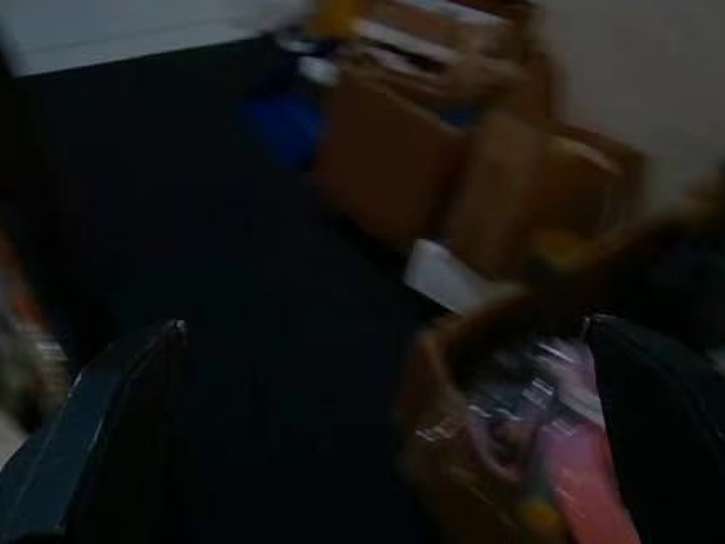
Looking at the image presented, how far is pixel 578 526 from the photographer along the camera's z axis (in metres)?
0.523

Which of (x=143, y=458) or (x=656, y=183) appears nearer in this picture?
(x=143, y=458)

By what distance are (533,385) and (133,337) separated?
52.4 centimetres

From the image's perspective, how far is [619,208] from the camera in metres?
0.950

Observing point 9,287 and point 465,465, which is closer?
point 9,287

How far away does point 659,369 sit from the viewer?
0.090 metres

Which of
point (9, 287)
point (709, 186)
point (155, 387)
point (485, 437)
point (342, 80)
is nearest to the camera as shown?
point (155, 387)

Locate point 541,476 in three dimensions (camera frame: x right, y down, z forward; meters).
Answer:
(0.138, 0.158, 0.537)

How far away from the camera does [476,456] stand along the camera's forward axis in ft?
1.878

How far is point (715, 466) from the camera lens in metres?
0.077

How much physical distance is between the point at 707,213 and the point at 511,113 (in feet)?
0.978

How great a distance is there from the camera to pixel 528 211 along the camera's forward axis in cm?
89.7

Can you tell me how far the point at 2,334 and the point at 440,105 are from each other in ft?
2.433

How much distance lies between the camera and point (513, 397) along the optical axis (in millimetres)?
583

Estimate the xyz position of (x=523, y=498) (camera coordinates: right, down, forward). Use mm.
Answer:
(127, 178, 548)

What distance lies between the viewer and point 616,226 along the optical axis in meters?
0.964

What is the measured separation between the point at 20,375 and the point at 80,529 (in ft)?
1.013

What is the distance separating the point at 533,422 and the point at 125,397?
0.511 m

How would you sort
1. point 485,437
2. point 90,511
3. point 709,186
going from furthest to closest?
point 709,186 > point 485,437 > point 90,511

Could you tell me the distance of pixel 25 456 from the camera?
75mm

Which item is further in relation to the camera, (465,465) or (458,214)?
(458,214)

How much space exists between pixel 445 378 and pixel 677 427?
0.547 metres

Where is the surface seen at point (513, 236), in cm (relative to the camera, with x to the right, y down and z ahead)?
(20.1, -4.9, 91.3)
